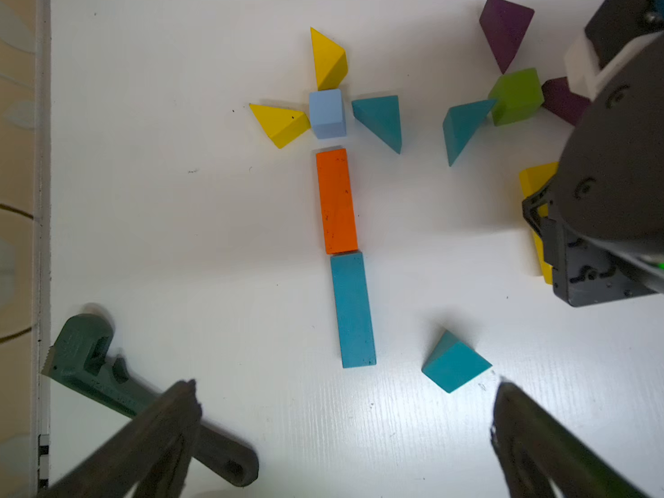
Prompt: If I wanted my jaws lined up with the orange bar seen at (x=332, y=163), how far would I slide sideways in centimetres? Positive means right.
Response: -1.1

Prompt: vertical offset, wrist-cam image, gripper line to the orange bar
In centimetres, please. Use signs: + is down.
Response: -1.1

Prompt: Along the viewing direction, how far away is the orange bar in centimetres?
Response: 27.9

